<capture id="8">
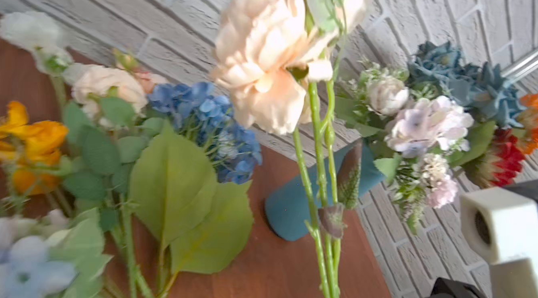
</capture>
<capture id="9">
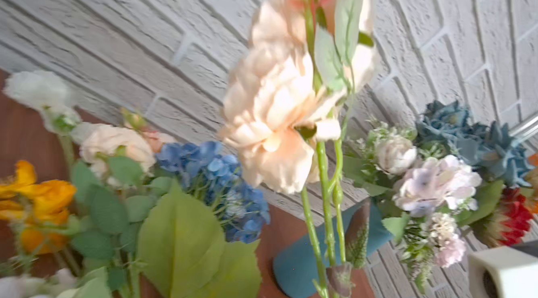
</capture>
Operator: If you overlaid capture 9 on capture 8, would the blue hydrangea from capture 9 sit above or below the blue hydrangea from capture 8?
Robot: below
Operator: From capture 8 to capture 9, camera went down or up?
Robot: up
